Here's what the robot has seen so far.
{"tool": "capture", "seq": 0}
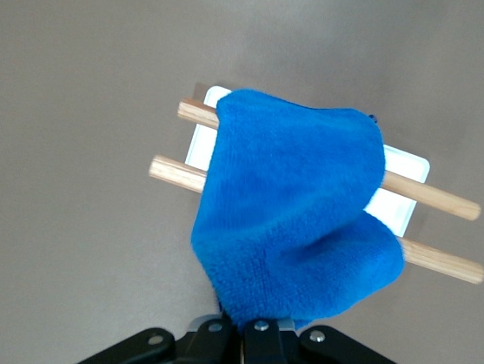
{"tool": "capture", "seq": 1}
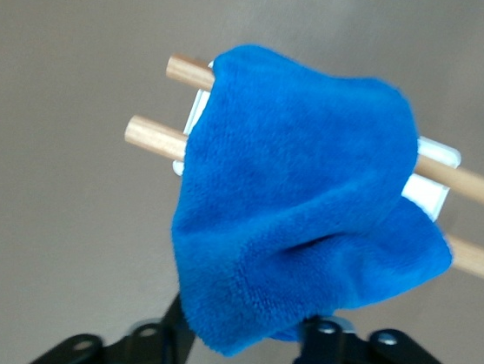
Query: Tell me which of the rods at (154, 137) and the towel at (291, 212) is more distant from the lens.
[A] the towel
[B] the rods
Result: [B]
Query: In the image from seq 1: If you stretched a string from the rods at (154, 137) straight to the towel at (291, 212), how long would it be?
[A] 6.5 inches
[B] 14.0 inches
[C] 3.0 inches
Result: [C]
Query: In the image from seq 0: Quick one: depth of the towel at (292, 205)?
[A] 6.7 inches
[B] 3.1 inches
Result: [A]
